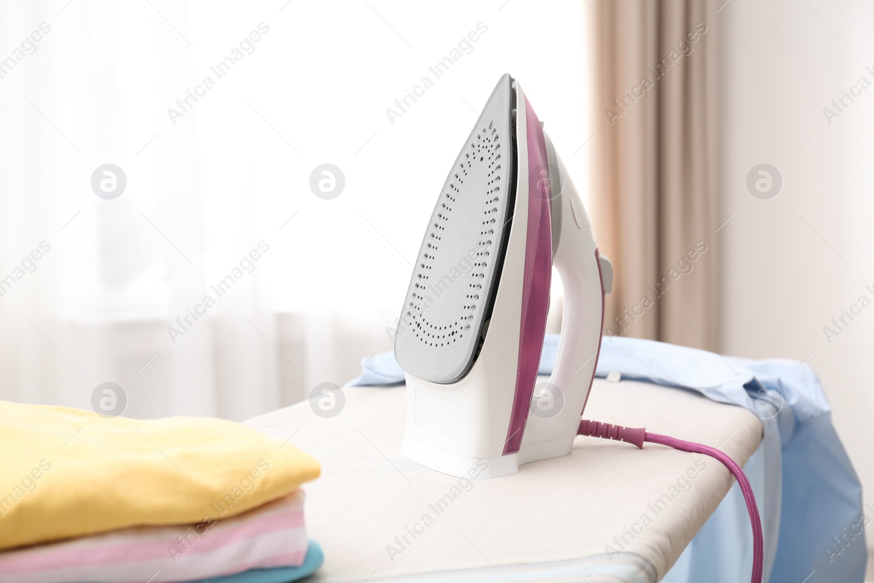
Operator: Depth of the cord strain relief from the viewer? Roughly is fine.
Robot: Its depth is about 0.67 m.
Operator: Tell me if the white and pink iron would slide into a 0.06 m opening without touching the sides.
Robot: No
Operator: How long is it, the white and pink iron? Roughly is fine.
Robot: I make the white and pink iron about 0.28 m.
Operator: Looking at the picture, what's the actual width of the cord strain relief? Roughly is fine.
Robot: That'd be about 0.01 m.
